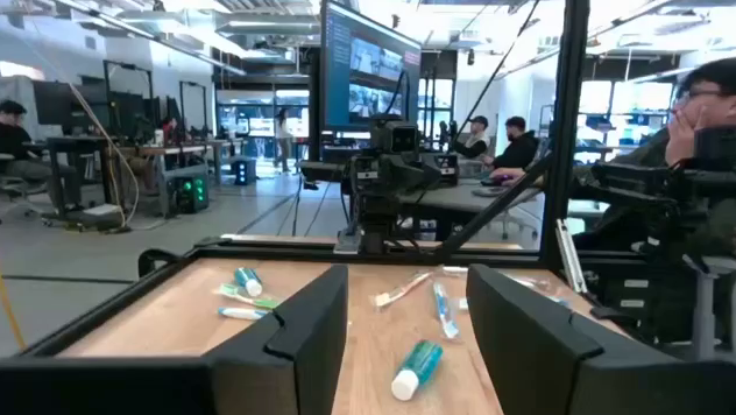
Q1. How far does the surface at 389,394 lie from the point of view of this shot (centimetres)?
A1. Close to 38.5cm.

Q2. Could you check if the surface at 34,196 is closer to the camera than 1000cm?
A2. yes

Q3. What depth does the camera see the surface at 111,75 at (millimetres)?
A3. Roughly 4484mm.

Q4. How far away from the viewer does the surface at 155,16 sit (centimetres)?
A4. Roughly 471.7cm from the viewpoint.

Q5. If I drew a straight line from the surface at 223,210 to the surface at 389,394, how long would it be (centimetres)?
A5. Around 471.3cm.

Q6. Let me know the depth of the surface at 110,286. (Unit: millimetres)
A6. Looks like 2619mm.

